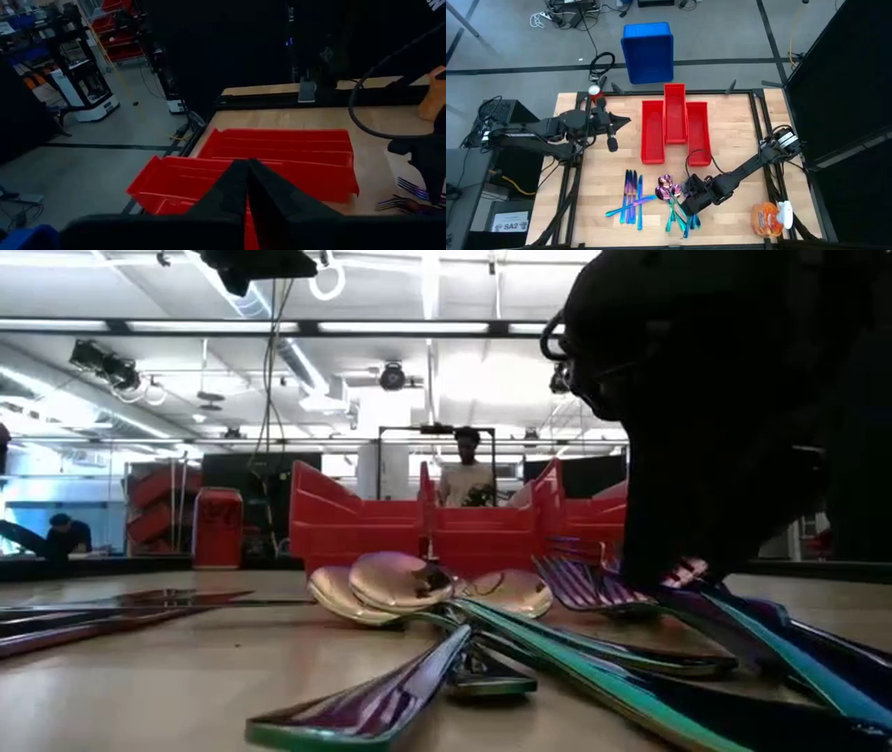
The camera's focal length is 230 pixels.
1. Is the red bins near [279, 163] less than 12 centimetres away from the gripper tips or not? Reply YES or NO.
NO
